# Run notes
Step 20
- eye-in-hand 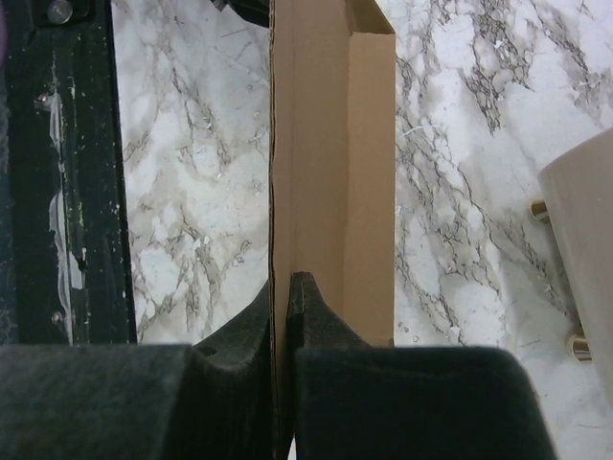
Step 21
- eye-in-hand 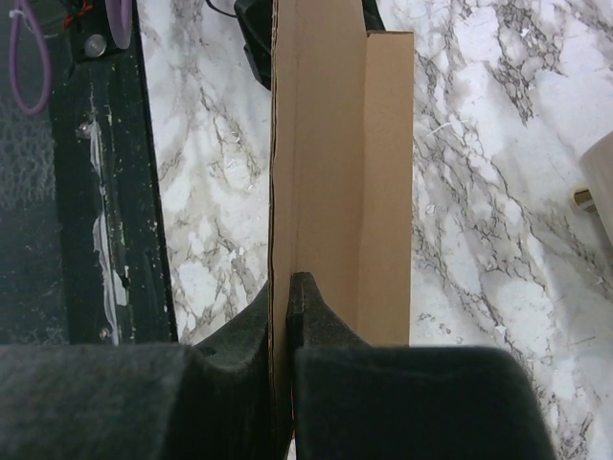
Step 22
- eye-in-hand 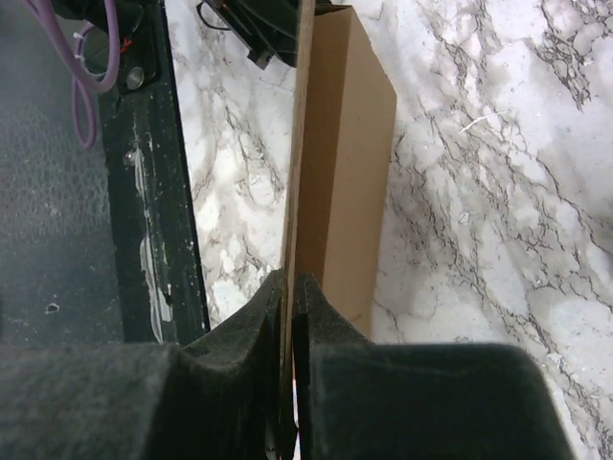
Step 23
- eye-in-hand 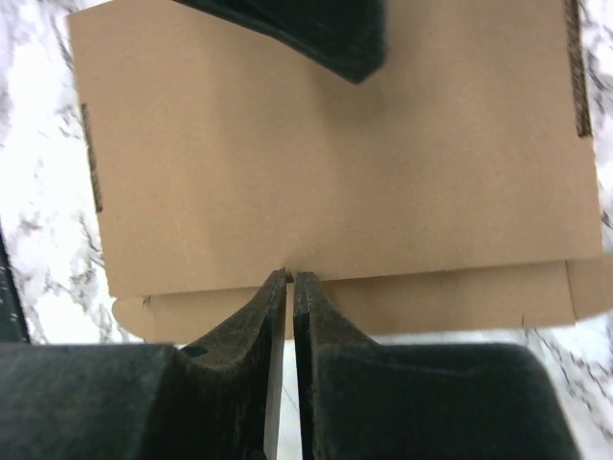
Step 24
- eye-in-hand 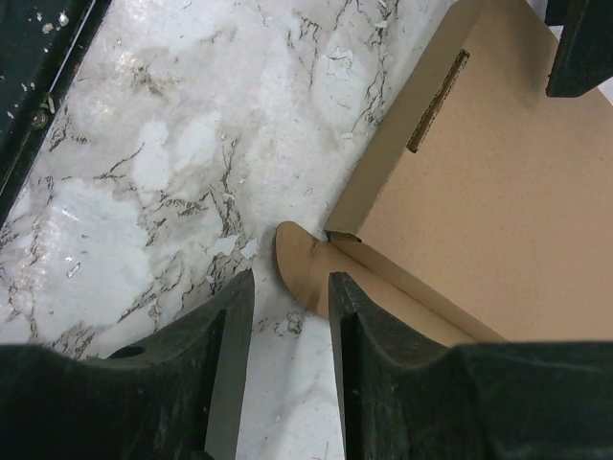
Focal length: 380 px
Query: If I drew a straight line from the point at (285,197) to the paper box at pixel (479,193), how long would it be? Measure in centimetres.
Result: 8.2
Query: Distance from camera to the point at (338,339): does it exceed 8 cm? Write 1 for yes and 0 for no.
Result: 1
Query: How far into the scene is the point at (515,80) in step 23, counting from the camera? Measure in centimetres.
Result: 12.7
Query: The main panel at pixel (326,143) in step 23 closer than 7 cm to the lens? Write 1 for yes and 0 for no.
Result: 0
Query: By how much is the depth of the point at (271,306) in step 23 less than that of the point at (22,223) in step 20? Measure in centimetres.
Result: 30.0
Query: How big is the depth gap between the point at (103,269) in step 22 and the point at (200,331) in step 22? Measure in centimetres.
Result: 7.0
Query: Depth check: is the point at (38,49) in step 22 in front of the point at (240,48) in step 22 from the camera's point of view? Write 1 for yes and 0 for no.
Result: 0
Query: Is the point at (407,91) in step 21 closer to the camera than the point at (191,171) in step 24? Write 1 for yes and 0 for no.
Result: 0
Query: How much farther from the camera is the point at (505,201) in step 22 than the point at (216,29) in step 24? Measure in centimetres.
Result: 15.1
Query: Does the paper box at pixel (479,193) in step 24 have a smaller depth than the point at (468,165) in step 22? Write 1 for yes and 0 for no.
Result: 1
